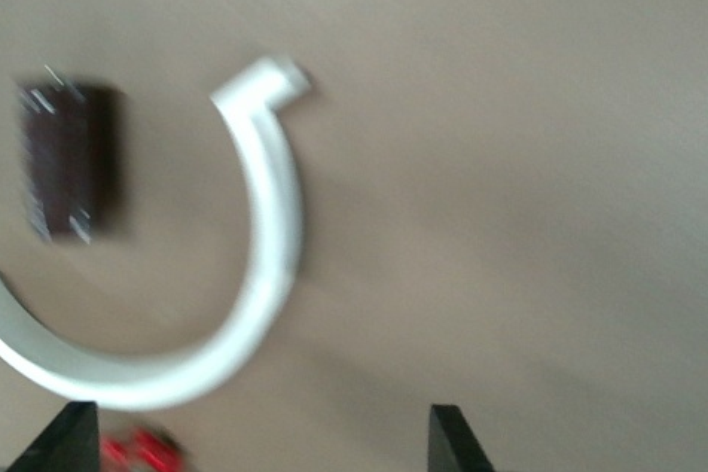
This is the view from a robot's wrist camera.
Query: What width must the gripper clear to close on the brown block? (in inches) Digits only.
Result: 1.2
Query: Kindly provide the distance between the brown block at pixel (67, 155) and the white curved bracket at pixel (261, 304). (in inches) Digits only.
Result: 3.7
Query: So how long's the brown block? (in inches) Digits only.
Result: 2.4
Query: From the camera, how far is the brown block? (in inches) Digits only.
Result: 8.6
